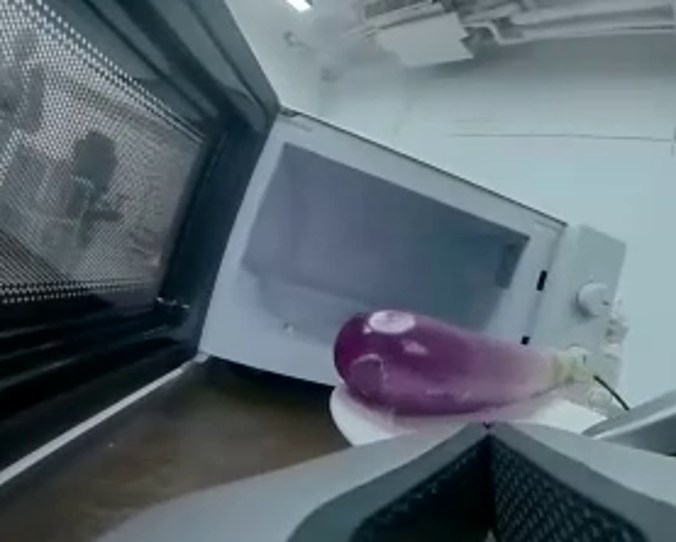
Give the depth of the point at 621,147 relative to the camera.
1.693 m

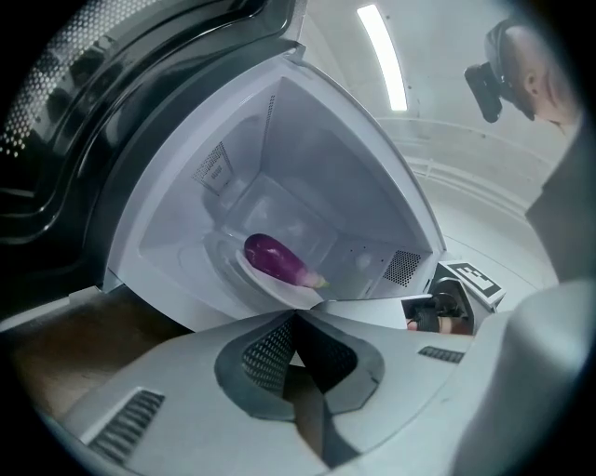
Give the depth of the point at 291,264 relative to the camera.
0.199 m

